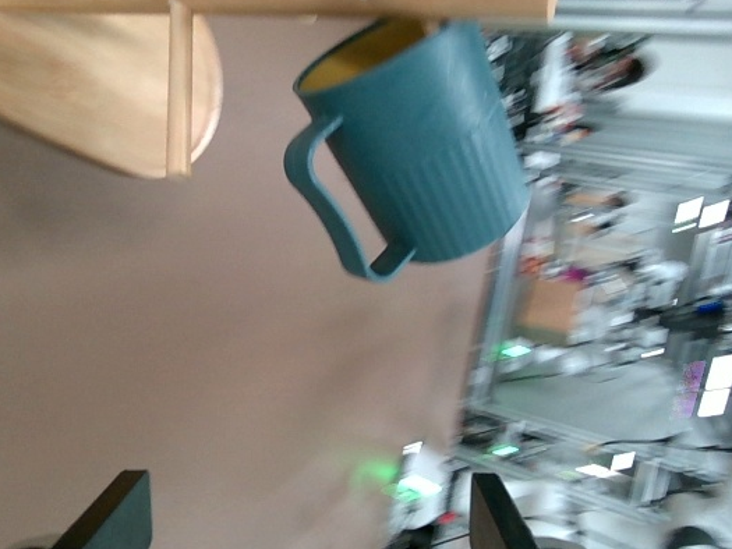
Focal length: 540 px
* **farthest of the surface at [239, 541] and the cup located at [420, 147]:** surface at [239, 541]
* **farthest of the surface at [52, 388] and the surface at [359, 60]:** surface at [52, 388]
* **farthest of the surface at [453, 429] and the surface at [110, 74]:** surface at [453, 429]
